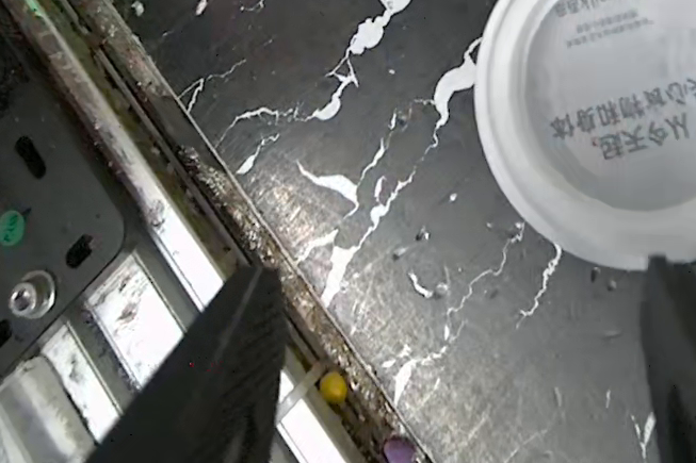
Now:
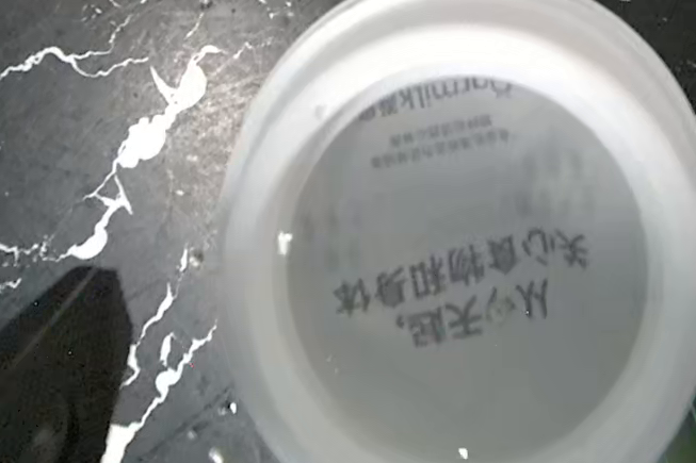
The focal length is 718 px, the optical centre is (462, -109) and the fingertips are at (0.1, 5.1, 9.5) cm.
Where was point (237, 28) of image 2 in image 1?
out of view
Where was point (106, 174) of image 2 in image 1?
[341, 58]
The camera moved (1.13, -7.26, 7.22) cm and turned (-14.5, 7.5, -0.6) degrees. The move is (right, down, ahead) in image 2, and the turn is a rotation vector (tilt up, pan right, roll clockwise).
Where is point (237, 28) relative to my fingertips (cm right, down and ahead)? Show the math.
Same point in image 1: out of view, so can't triangulate
Depth by eye ≈ 17.1 cm
Right of the camera ≈ -5.4 cm
Down from the camera ≈ 3.0 cm
From the fingertips = (right, down, depth) - fingertips = (-5.4, 3.0, 17.1) - (0.1, 5.1, 9.5) = (-5.5, -2.1, 7.6) cm
Between the fingers? no
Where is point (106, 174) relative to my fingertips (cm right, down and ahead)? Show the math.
Same point in image 1: (341, 58)
Lens distortion: small
With the camera's turn undone = (341, 58) rotated by (14.5, -7.5, 0.6) degrees = (245, -126)
Parallax in y = -126 - 174 = -300 px
Pixels from centre = -126 - (-109) = -17 px
Depth = (focal length · move down - pixels from centre · move ahead) / parallax = (718 · (-7.26) - (-17) · 7.22) / (-300) = (-5212.68 - (-122.74)) / (-300) = -5089.94 / (-300) = 17.0 cm
Right of the camera ≈ -8.4 cm
Down from the camera ≈ 6.2 cm
From the fingertips = (right, down, depth) - fingertips = (-8.4, 6.2, 17.0) - (0.1, 5.1, 9.5) = (-8.5, 1.1, 7.5) cm
Between the fingers? no
